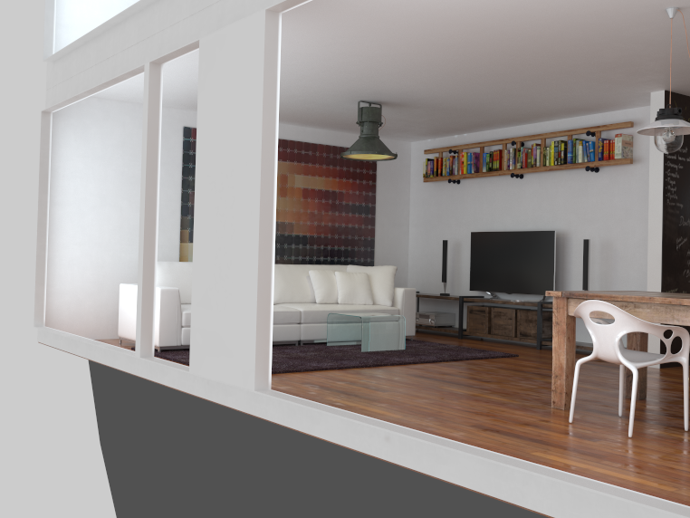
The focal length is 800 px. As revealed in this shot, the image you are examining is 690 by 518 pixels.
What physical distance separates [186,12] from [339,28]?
1057 mm

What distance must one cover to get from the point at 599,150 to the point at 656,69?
1.79 m

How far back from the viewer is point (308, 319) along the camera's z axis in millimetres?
8110

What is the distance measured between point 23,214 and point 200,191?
518 cm

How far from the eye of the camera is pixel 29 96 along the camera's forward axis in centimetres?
924

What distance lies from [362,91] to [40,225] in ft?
11.1

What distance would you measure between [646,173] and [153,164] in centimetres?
499

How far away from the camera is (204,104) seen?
4.92 meters

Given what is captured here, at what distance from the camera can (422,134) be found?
33.3 feet

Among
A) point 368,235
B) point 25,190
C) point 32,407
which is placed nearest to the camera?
point 32,407

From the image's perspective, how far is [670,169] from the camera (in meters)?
7.40

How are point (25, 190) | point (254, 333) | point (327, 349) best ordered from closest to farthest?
point (254, 333) → point (327, 349) → point (25, 190)

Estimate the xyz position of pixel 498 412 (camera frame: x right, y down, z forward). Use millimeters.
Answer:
(923, 924, 4903)

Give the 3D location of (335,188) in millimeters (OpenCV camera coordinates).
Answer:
(-121, -882, 10070)

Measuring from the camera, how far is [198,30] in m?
5.23

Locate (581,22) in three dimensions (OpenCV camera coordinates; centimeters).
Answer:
(156, -156, 534)

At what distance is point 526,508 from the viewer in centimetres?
301

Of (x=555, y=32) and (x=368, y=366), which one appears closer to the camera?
(x=555, y=32)

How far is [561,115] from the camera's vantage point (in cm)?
867

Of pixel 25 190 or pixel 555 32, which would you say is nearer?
pixel 555 32

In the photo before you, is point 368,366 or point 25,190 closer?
point 368,366

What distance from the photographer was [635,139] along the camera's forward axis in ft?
26.8

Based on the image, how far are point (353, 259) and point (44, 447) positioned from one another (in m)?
4.26
